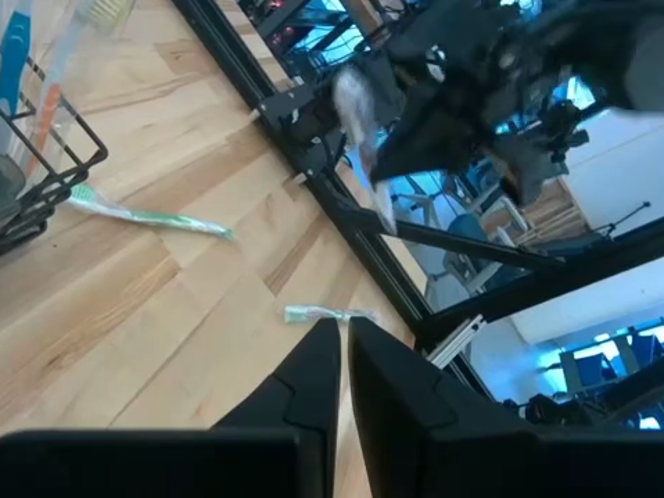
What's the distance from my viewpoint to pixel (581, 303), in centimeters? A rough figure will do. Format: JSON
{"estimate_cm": 409}

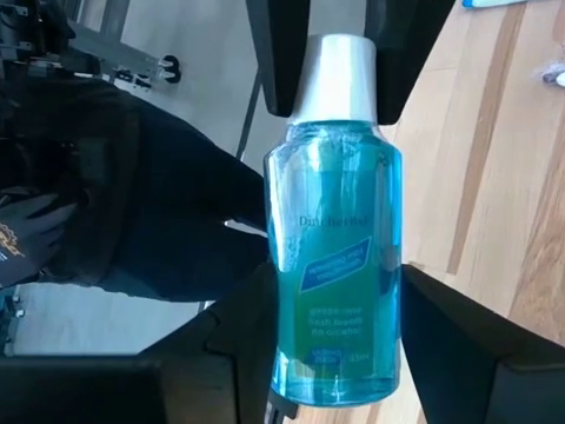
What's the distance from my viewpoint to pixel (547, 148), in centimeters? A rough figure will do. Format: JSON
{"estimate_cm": 26}

